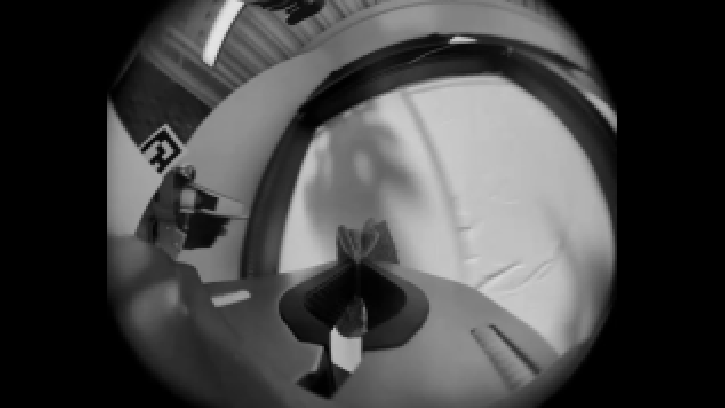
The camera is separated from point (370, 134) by 28.6 centimetres.
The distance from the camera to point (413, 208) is 17.3 centimetres.
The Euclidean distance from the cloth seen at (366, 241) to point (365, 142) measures 25.6 centimetres.
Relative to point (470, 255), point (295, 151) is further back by 28.1 centimetres.
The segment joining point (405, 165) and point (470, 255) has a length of 17.2 centimetres.
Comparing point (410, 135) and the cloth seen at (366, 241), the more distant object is point (410, 135).
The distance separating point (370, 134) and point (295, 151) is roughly 28.9 centimetres.
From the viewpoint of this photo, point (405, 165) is 20.6 centimetres away.
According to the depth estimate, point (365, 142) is 28.4 centimetres from the camera.
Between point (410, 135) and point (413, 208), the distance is 16.1 centimetres.
